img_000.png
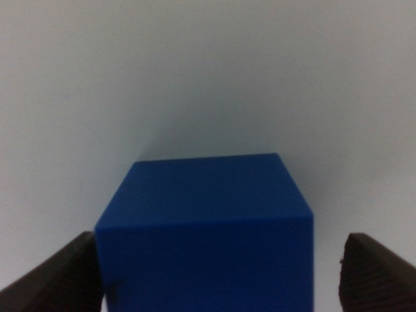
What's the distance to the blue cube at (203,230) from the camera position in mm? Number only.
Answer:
92
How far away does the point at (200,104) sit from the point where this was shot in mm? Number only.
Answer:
134
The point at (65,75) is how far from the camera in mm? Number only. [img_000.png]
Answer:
132
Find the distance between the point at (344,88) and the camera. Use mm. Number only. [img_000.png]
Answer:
132
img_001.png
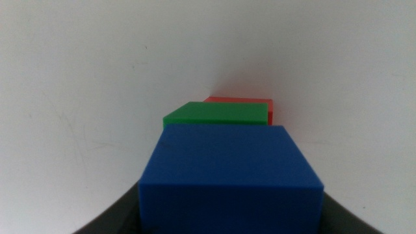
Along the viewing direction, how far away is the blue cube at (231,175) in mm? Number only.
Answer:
90
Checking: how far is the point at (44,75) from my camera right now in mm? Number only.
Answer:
251
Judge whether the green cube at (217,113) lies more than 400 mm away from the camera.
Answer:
No
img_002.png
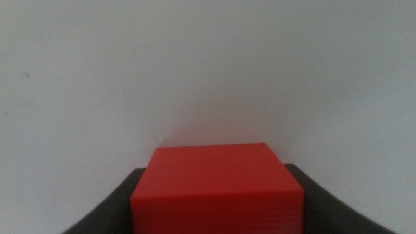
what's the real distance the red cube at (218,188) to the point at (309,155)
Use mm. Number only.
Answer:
63
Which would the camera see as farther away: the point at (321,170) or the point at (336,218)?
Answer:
point at (321,170)
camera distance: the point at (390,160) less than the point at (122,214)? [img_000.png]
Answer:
No
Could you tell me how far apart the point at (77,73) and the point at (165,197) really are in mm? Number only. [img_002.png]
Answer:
75
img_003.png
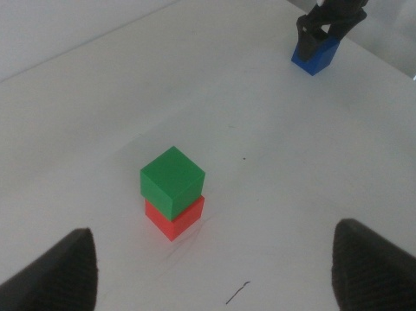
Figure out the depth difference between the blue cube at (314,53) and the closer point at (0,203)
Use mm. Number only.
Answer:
137
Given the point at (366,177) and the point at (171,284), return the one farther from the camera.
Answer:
point at (366,177)
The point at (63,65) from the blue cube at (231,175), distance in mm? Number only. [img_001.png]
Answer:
211
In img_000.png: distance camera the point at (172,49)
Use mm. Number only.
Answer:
129
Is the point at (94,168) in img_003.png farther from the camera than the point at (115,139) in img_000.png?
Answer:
Yes
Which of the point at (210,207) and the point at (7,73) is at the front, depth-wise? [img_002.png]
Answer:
point at (210,207)
